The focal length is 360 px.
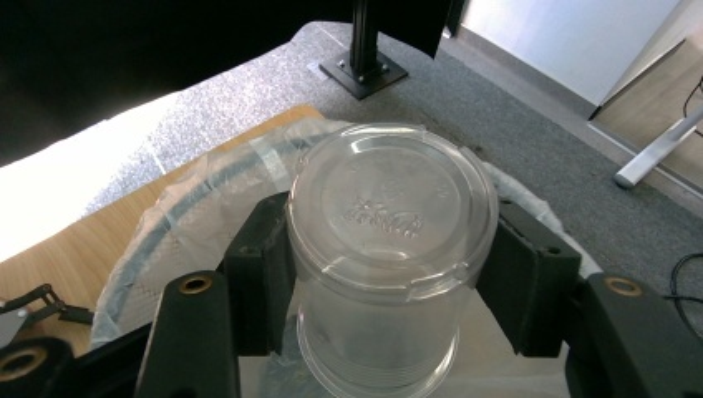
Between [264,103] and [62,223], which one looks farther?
[264,103]

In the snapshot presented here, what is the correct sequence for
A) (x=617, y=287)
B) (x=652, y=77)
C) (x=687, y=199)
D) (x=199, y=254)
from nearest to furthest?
(x=617, y=287)
(x=199, y=254)
(x=687, y=199)
(x=652, y=77)

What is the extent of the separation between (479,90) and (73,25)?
147.5 centimetres

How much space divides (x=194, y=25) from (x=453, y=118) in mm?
1028

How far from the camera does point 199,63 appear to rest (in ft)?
4.252

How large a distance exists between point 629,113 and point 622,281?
6.275ft

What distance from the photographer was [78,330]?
1.350 feet

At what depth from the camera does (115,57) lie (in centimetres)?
108.6

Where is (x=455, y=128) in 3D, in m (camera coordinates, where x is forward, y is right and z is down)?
(1.473, 0.427, -0.286)

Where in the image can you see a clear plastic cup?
(390, 249)

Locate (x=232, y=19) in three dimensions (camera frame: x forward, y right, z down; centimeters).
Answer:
(127.8, -42.0, -64.0)

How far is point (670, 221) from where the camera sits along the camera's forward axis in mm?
1244

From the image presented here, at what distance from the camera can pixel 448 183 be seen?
0.090 meters

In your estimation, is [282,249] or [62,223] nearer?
[282,249]

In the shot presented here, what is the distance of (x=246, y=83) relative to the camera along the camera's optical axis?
1623 mm

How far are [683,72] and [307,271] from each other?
2368mm

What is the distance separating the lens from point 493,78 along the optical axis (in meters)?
1.654

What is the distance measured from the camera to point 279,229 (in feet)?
0.272
